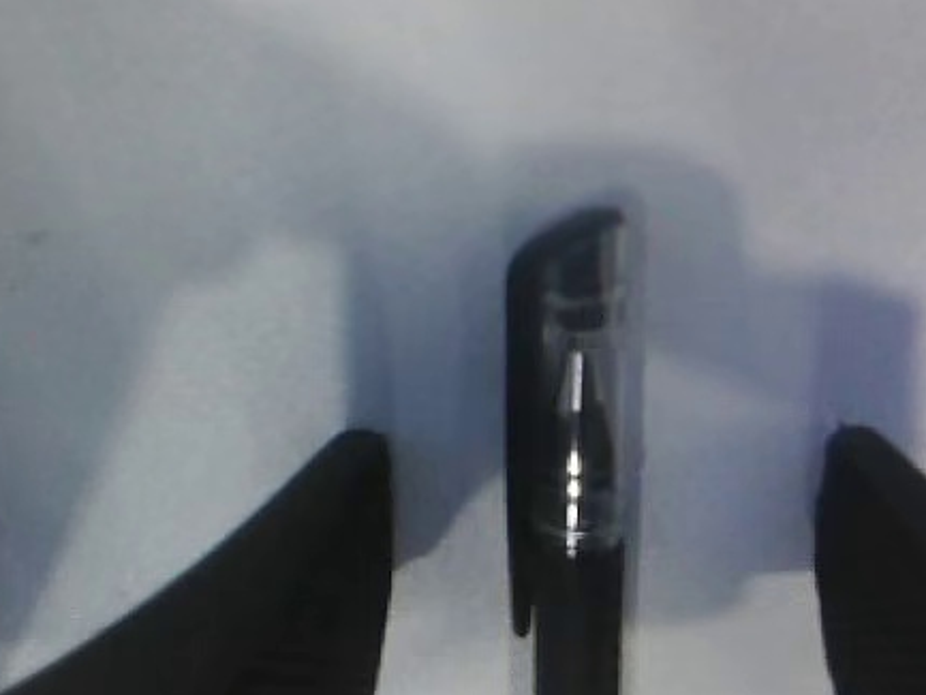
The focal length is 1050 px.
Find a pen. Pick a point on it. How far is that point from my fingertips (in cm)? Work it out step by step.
Where the fingertips would meet: at (603, 505), depth ~ 12.0 cm
Pen: at (567, 283), depth ~ 10.5 cm
Forward = object depth - fingertip depth = 10.5 - 12.0 = -1.5 cm
Right of the fingertips ~ -0.4 cm
Down from the fingertips ~ -2.6 cm
Straight-line distance = sqrt(forward**2 + right**2 + down**2) = sqrt((-1.5)**2 + (-0.4)**2 + (-2.6)**2) = 3.0 cm
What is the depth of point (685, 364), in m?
0.115
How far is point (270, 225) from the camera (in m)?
0.108
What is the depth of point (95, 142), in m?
0.105
